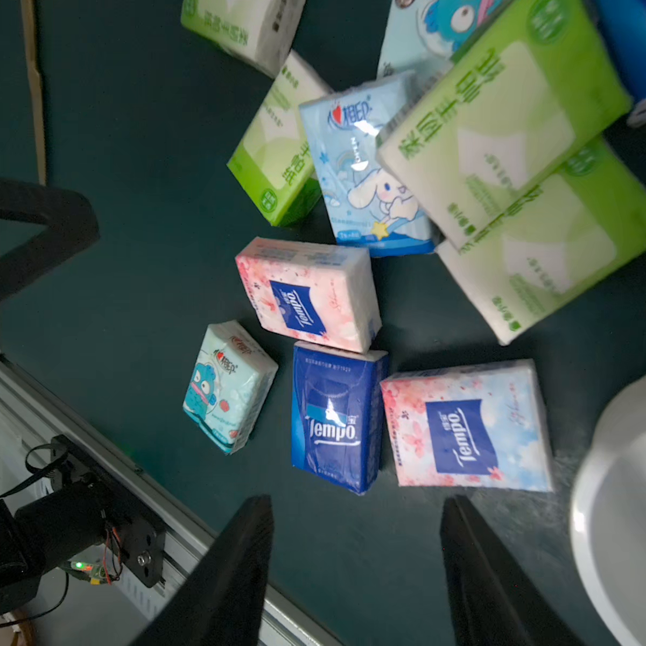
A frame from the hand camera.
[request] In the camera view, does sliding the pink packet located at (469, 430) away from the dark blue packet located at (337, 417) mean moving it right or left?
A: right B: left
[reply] A
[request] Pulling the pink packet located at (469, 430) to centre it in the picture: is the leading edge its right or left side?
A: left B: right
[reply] A
